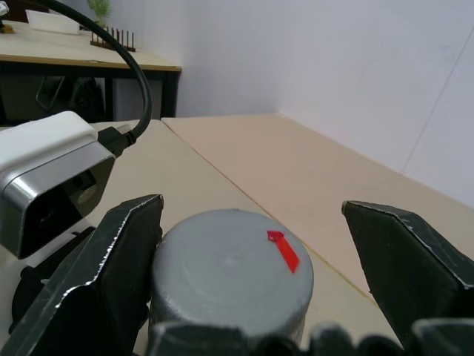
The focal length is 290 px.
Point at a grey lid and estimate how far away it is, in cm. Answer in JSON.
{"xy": [221, 274], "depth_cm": 7.3}
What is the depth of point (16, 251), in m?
0.113
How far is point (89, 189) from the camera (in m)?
0.127
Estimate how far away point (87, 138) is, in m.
0.123
